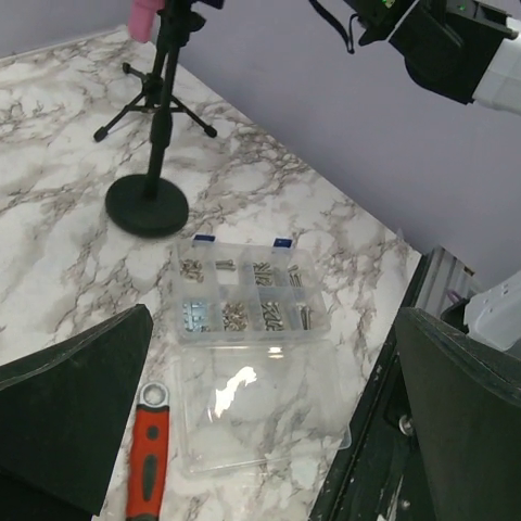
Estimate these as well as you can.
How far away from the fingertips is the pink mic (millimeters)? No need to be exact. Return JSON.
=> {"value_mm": 383}
